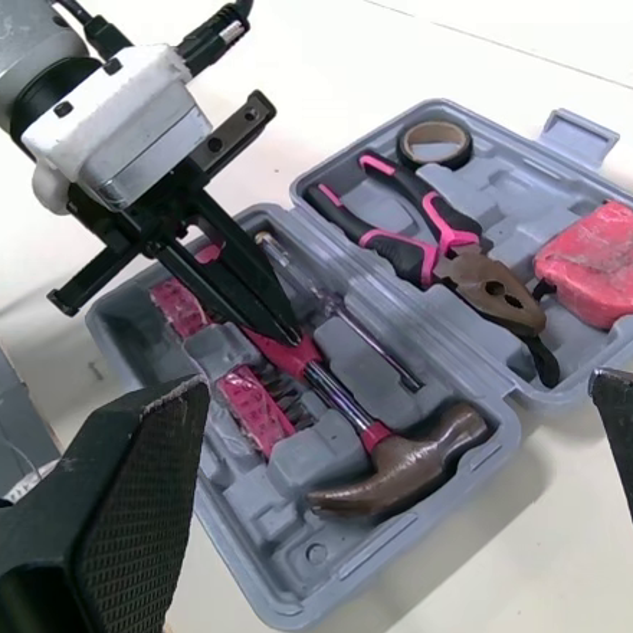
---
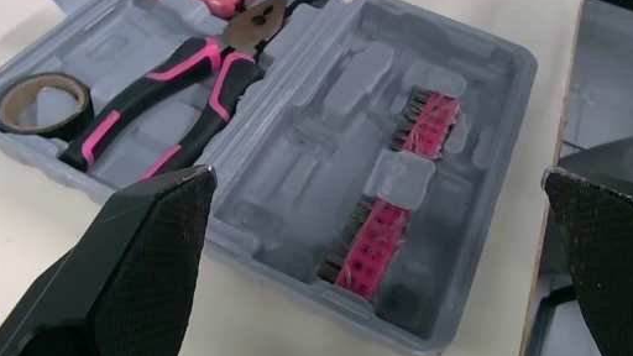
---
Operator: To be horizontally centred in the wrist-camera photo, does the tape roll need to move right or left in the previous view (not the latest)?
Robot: left
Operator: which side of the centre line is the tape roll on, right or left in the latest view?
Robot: left
